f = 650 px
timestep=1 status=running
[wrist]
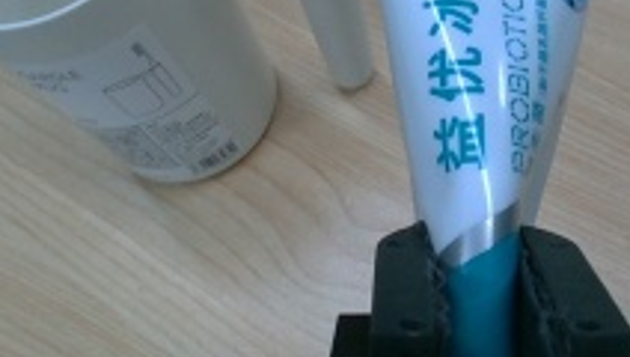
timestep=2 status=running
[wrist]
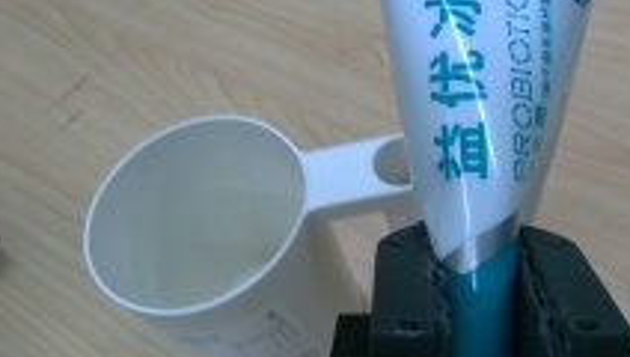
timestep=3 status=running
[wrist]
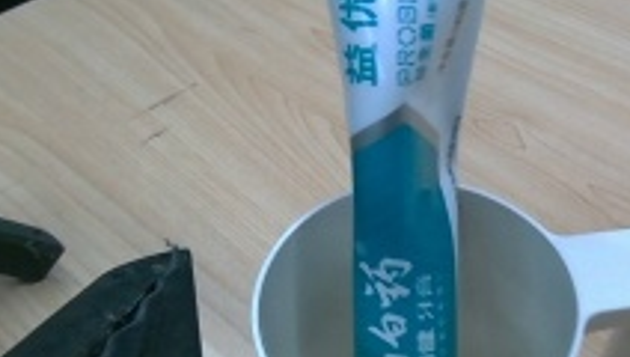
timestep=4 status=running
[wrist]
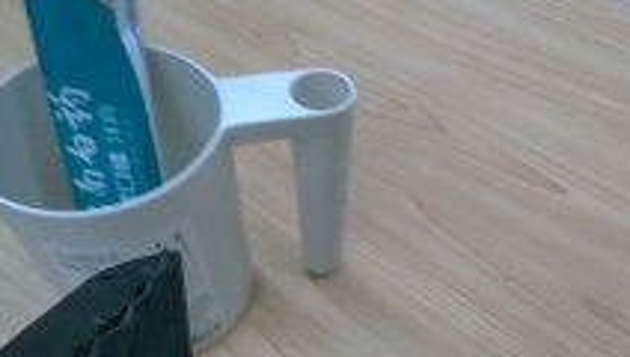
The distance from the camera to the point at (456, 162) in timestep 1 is 94 mm.
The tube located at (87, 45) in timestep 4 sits 202 mm from the camera.
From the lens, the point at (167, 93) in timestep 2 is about 401 mm away.
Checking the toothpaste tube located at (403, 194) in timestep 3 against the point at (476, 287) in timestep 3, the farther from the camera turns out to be the point at (476, 287) in timestep 3.
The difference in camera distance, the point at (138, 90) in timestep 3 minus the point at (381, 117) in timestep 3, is 244 mm.
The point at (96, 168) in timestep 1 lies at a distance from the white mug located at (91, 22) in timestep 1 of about 116 mm.
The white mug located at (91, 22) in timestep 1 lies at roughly 173 mm from the camera.
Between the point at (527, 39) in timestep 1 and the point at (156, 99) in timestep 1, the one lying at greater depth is the point at (156, 99) in timestep 1.
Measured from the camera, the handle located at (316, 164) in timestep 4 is 224 mm away.
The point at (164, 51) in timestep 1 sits 192 mm from the camera.
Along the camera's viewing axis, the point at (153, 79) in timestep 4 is 242 mm out.
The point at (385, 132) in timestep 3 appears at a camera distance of 132 mm.
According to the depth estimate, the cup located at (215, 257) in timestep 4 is 229 mm from the camera.
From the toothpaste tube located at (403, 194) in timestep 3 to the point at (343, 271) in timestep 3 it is 53 mm.
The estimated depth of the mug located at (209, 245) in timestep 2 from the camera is 266 mm.
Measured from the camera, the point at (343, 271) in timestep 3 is 183 mm away.
